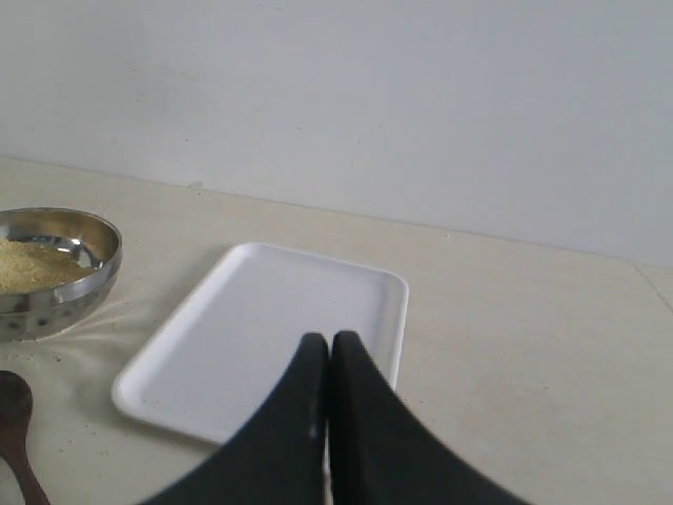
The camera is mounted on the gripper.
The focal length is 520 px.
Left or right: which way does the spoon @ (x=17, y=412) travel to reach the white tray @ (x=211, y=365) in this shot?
right

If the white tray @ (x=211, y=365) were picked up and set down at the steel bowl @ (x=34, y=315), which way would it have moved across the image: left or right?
left

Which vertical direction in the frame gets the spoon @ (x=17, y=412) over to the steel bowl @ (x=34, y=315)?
up

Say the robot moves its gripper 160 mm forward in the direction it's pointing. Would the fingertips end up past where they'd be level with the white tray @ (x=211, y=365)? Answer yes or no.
no

